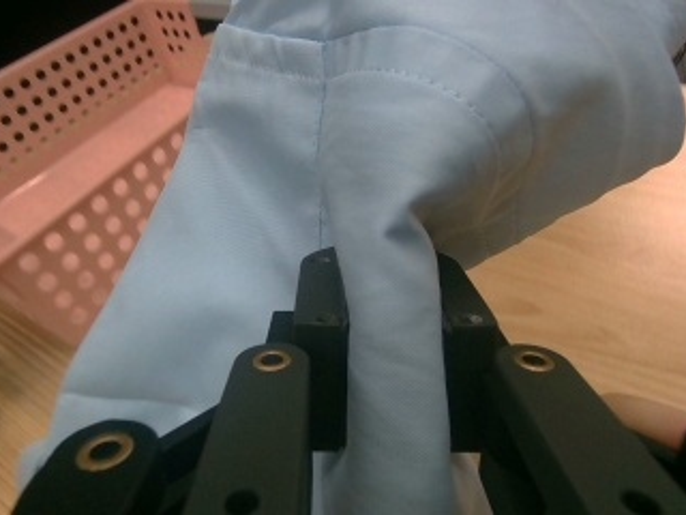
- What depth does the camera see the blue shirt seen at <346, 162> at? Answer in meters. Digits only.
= 0.091
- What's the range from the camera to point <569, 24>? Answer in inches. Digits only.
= 3.6
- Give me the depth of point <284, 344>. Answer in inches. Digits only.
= 3.0
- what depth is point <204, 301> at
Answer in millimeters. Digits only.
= 140
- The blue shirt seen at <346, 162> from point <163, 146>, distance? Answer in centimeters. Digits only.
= 21.7
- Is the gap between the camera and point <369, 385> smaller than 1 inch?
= No
